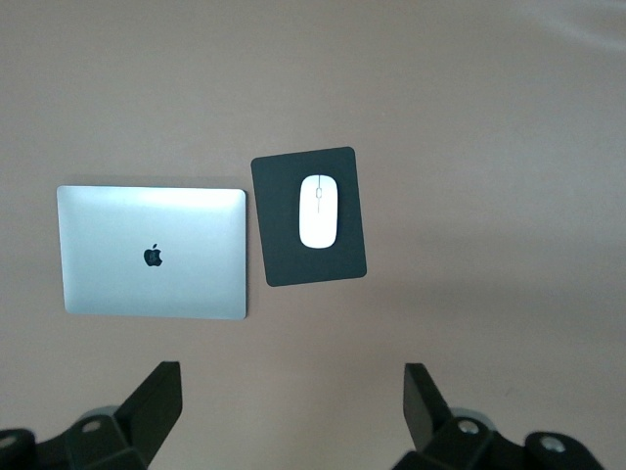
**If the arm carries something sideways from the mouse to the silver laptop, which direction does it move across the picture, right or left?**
left

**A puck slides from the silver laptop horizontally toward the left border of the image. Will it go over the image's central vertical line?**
no

